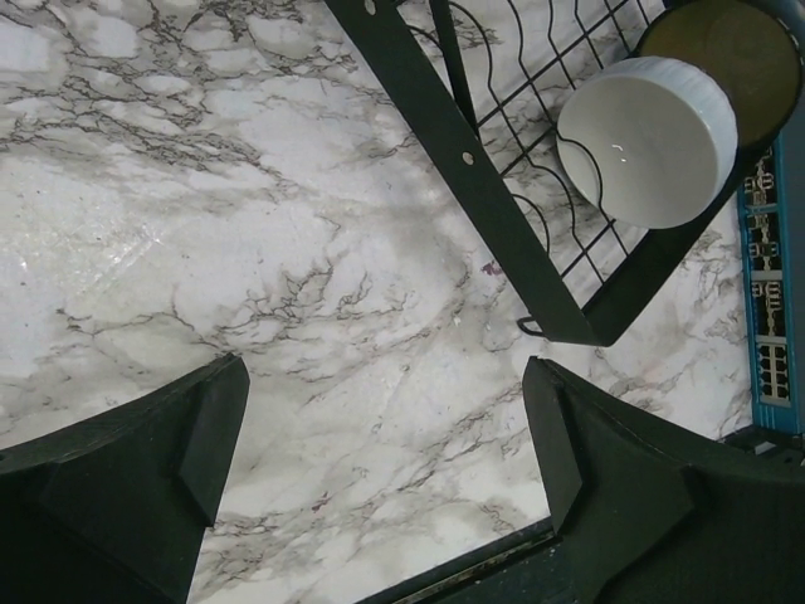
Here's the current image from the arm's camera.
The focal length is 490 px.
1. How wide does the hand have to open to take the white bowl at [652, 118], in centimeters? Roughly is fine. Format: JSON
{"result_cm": 12}
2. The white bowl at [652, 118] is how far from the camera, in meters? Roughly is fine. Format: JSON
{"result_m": 0.30}
